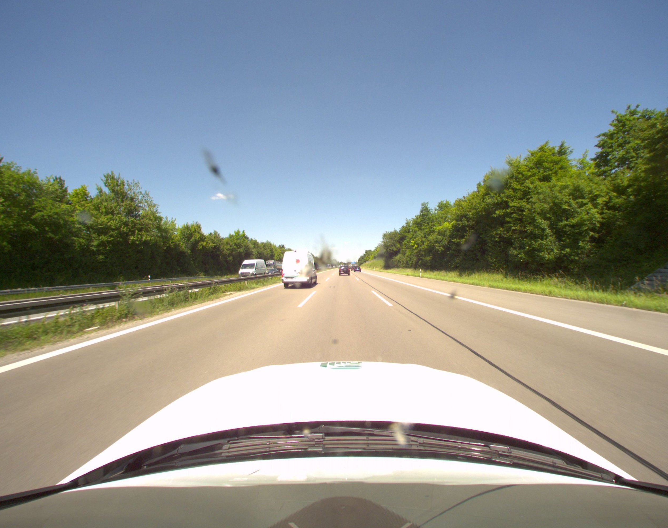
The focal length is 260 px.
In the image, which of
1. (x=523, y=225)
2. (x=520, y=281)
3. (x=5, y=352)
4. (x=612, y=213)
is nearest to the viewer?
(x=5, y=352)

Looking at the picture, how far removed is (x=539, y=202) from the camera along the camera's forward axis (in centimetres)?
1674

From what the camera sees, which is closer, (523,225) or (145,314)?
(145,314)

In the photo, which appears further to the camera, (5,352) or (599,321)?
(599,321)

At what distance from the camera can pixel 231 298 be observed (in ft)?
41.8

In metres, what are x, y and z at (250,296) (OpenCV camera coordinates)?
(-4.39, 1.68, 13.65)

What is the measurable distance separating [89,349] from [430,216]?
135 ft

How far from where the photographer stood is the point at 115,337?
5.90 metres

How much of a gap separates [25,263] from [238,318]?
31.5 meters

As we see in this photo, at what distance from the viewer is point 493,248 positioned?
75.2 feet

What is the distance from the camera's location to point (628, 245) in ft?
43.8

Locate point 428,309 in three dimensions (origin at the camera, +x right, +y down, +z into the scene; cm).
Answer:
(319, 154, 863)

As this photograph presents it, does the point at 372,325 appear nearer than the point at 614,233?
Yes

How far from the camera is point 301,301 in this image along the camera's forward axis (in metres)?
11.4

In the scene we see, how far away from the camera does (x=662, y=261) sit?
1205 centimetres

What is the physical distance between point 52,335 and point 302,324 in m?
5.60

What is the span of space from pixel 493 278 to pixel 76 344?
959 inches

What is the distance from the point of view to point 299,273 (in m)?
16.2

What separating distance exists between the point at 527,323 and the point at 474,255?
880 inches

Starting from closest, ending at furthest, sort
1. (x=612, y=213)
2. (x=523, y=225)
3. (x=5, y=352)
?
(x=5, y=352)
(x=612, y=213)
(x=523, y=225)

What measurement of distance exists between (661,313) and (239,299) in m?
15.2

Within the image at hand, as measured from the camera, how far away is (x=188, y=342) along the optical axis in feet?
17.0

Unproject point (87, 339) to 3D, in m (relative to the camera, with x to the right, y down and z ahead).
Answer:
(-5.41, 1.63, 5.72)
